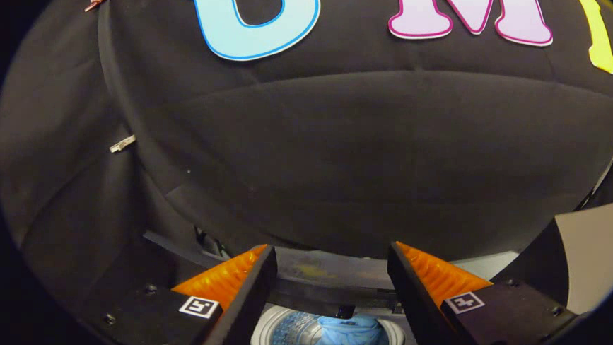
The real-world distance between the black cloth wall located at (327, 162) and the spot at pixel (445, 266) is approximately 444 millimeters.
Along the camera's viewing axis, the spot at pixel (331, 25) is 345 millimeters out.
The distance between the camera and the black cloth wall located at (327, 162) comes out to 535 millimeters.
